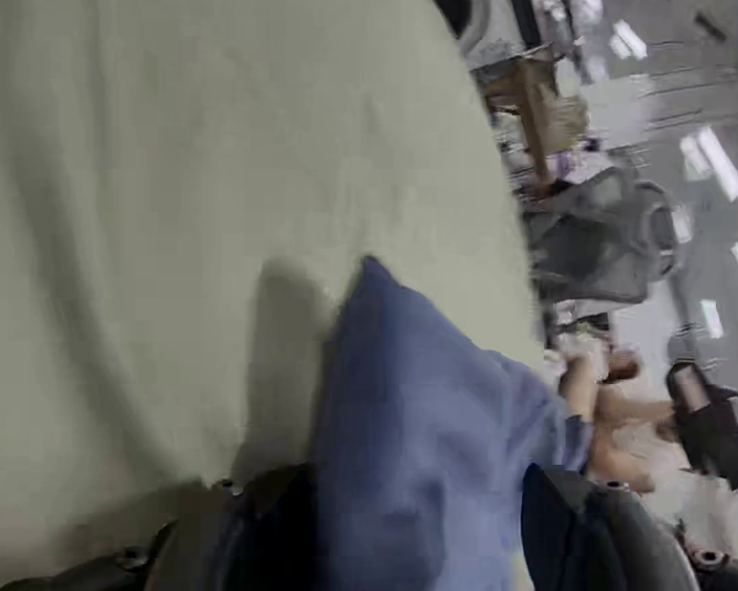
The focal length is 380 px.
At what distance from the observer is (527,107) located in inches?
49.68

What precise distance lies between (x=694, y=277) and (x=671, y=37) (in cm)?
481.8

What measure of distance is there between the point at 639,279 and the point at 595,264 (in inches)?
6.66

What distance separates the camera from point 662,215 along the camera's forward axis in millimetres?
985

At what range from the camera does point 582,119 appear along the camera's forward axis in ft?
4.424

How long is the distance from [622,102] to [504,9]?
6084 mm

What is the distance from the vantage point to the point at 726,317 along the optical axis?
3719 millimetres

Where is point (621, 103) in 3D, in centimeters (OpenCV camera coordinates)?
(421.7, -335.9, 502.2)

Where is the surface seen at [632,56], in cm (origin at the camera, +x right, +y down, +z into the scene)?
(485.3, -465.8, 514.7)

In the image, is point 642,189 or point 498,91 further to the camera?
point 498,91

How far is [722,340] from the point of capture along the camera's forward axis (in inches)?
145.92

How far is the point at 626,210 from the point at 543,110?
22.91 inches

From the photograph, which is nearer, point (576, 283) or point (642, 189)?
point (642, 189)

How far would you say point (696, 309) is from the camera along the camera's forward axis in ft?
13.343

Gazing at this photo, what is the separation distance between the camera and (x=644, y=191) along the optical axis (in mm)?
993

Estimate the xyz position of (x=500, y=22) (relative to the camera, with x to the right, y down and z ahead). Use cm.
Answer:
(40.4, -90.9, 100.2)

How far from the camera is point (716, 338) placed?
378.1 cm

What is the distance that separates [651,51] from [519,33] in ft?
23.450

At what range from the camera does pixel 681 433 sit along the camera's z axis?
0.241 m

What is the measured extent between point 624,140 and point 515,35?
20.816 feet
